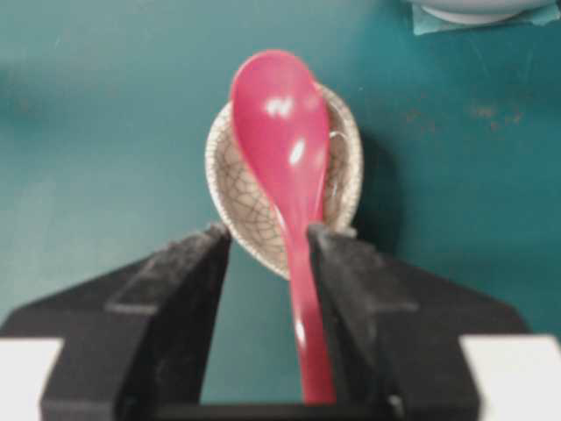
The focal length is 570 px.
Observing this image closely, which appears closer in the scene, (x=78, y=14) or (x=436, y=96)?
(x=436, y=96)

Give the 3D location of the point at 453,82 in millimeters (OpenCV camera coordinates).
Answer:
(79, -61, 256)

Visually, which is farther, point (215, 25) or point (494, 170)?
point (215, 25)

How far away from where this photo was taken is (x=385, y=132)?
0.251 m

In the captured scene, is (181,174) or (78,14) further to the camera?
(78,14)

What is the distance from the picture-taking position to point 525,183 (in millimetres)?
228

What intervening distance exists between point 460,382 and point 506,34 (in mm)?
231

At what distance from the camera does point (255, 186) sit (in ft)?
0.770

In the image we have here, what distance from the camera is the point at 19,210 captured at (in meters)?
0.267

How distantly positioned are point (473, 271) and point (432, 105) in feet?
0.261

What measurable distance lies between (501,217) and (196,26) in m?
0.183

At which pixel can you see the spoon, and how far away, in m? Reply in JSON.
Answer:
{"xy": [280, 115], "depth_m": 0.228}

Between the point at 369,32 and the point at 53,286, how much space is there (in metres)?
0.189

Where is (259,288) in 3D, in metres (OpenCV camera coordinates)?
(-0.007, 0.028, 0.228)

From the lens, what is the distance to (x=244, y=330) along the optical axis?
0.222 metres

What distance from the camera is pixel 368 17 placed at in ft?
0.928

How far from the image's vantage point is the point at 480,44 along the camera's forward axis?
0.263m

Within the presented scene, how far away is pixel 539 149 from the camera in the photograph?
23.4cm
